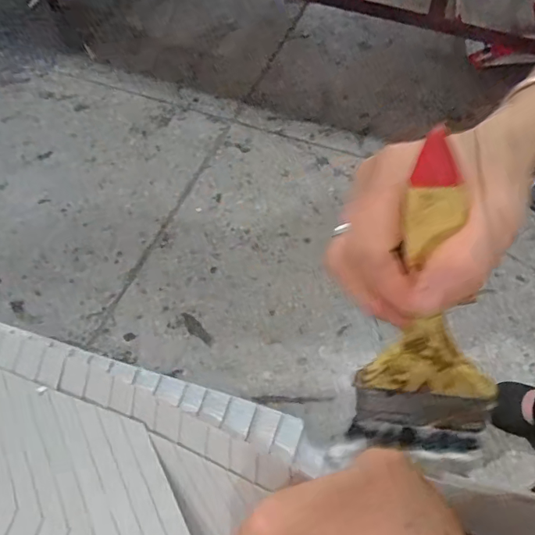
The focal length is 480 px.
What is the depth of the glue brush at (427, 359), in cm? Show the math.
Edges: (444, 126), (357, 439)
Physical size parallel to the image plane ~ 15.3 cm
Size in pixels = sqrt((444 - 357)**2 + (439 - 126)**2) = 325 px
Depth = focal length * physical size / size in pixels = 480 * 15.3 / 325 = 22.6 cm
